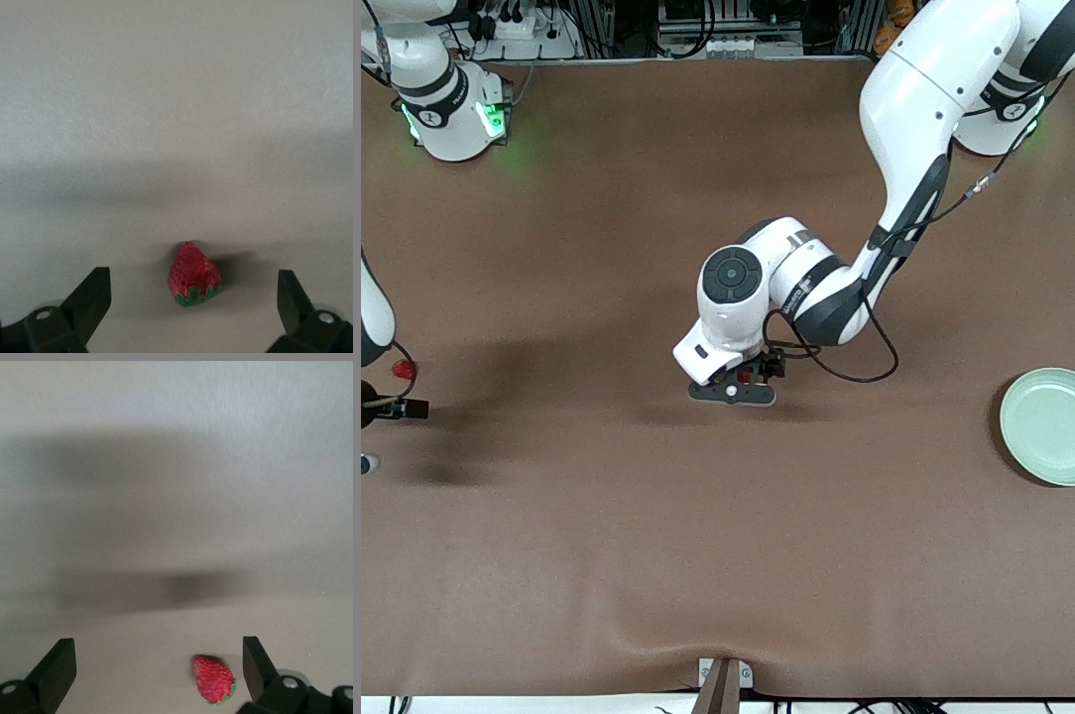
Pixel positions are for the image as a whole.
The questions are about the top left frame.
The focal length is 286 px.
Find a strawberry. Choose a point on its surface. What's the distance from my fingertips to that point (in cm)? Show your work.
Where the fingertips would meet: pixel (194, 287), depth ≈ 16.4 cm
Strawberry: pixel (193, 274), depth ≈ 15.9 cm
Ahead = object depth − fingertip depth = 15.9 − 16.4 = -0.5 cm
Right of the fingertips ≈ -0.1 cm
Down from the fingertips ≈ -1.0 cm
Straight-line distance = √(ahead² + right² + down²) = √((-0.5)² + (-0.1)² + (-1.0)²) = 1.1 cm
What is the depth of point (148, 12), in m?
0.164
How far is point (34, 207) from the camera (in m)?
0.182
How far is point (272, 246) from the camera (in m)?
0.180
